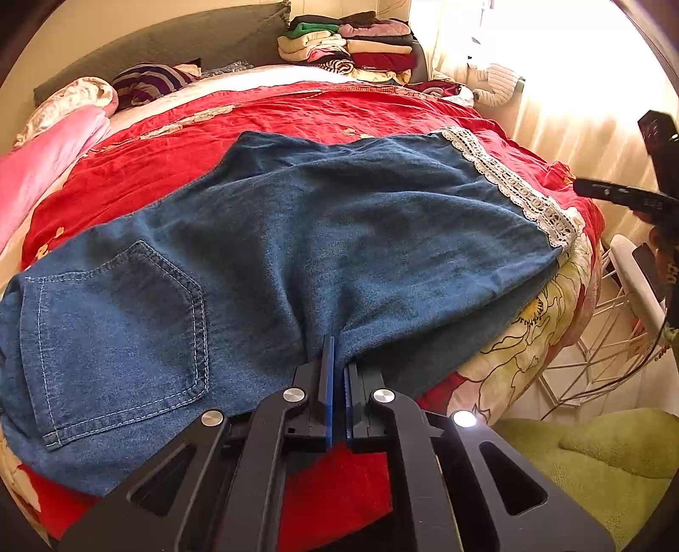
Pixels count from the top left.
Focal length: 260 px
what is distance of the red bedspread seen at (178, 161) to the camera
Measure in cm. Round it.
24 centimetres
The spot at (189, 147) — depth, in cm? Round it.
26 centimetres
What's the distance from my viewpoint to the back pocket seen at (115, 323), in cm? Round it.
10 centimetres
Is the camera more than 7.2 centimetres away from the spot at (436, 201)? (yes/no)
yes
